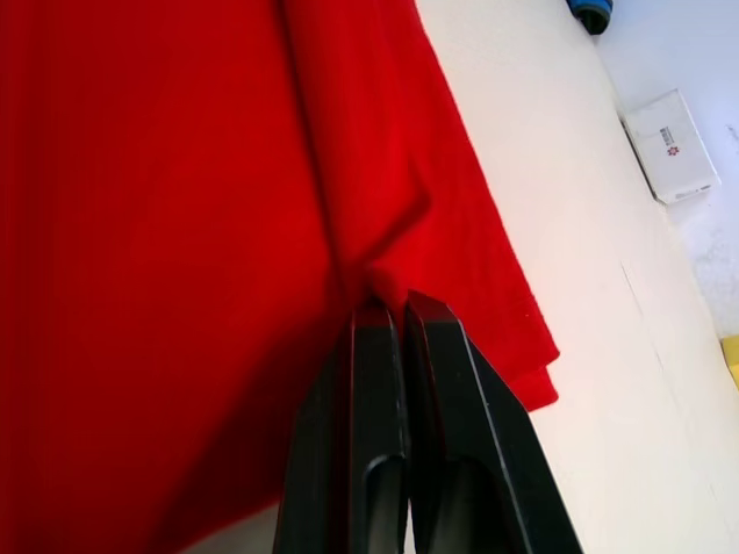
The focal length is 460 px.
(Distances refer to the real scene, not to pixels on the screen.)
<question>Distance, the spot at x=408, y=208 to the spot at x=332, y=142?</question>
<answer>26 mm</answer>
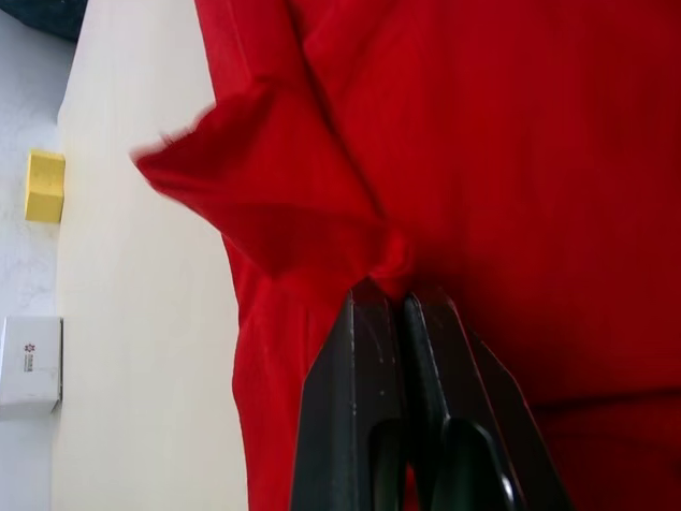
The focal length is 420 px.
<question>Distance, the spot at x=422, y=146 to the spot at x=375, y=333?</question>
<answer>50 mm</answer>
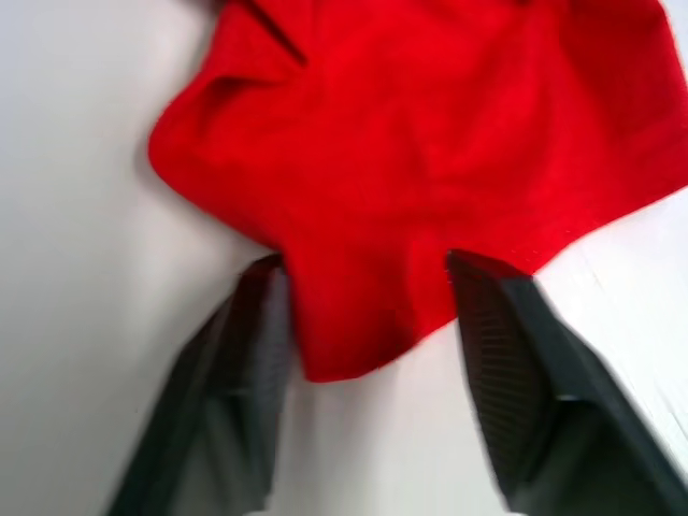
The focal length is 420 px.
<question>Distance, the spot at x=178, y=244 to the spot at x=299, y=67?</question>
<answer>62 mm</answer>
